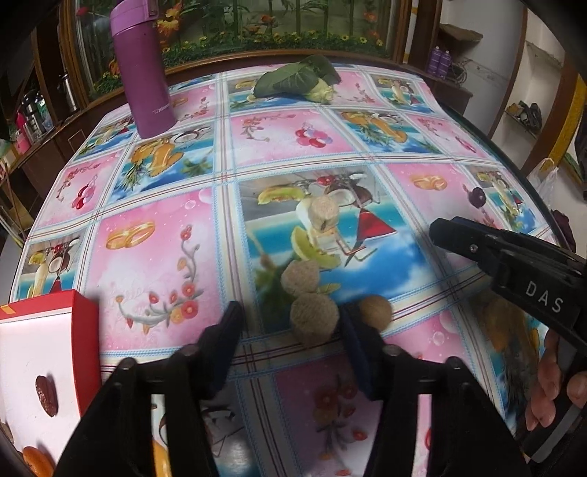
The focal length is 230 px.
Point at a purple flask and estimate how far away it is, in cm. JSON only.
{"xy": [147, 80], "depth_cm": 18.5}
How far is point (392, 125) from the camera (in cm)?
27.2
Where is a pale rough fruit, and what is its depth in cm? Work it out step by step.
Position in the image: (314, 312)
Endpoints: (290, 320), (338, 320)
Size in pixels = 338 - 290 = 48 px
True size ~ 2.4 cm
Distance = focal length * true size / size in pixels = 230 * 2.4 / 48 = 11.5 cm
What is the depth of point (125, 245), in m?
0.149
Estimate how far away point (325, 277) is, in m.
0.139
